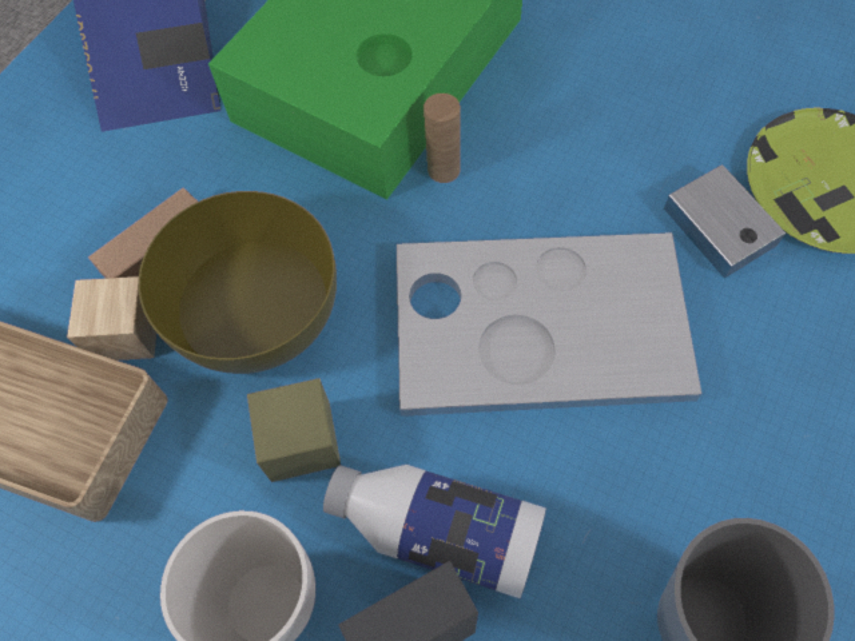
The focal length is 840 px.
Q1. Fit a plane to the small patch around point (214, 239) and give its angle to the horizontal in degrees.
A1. 66

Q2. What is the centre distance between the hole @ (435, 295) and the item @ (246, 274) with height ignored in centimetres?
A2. 13

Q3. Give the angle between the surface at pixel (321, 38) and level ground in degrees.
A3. 0

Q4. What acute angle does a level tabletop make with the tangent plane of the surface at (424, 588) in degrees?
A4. 0

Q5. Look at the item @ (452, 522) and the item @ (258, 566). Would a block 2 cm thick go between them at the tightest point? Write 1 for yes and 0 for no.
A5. 1

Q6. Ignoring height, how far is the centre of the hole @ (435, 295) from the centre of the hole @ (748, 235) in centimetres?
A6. 24

